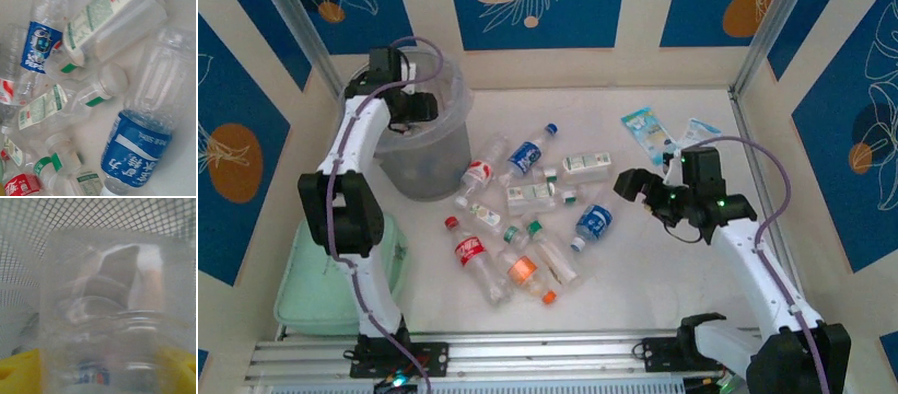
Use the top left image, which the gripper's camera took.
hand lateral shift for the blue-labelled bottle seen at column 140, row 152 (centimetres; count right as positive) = +3.5
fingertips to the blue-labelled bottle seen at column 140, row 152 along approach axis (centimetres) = 9.8
